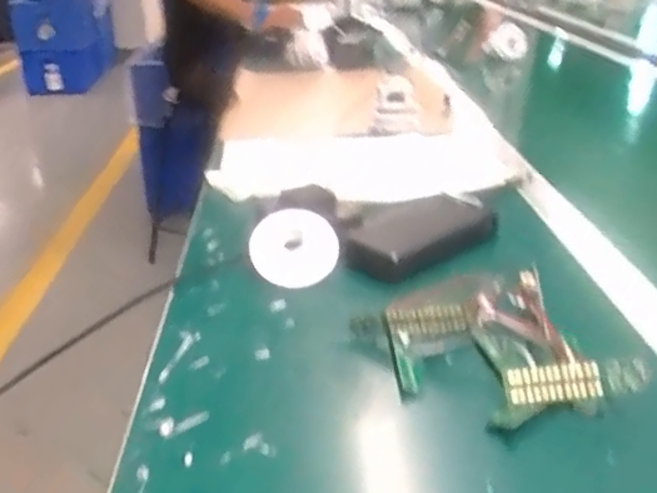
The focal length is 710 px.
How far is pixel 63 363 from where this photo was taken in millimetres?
1615

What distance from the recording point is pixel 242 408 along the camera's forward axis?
42.6 cm

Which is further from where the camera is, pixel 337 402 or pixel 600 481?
pixel 337 402

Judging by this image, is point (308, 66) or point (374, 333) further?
point (308, 66)

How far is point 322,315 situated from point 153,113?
69.53 inches

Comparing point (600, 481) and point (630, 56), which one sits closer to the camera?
point (600, 481)

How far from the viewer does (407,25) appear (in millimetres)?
1801

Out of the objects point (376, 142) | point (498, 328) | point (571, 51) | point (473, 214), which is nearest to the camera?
point (498, 328)

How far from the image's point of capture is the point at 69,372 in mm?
1608

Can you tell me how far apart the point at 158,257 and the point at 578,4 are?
1.35m

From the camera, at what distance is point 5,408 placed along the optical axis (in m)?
1.62

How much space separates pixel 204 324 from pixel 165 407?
93 millimetres

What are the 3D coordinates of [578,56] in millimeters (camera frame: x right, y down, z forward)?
(471, -357, 1355)

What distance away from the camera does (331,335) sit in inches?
19.80

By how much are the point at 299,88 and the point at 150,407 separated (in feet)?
2.92

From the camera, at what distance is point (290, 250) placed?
0.57m

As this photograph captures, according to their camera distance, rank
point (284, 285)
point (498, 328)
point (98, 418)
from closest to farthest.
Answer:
point (498, 328)
point (284, 285)
point (98, 418)

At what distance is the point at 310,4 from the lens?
5.653 feet

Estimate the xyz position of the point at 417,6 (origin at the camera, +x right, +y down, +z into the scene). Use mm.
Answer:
(238, -644, 1911)

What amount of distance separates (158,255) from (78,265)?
0.911 ft

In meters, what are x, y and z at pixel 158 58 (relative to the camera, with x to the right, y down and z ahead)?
(-0.515, -0.570, 2.117)

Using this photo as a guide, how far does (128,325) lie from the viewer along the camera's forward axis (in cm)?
158.0

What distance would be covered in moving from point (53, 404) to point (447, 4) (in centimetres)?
135.3
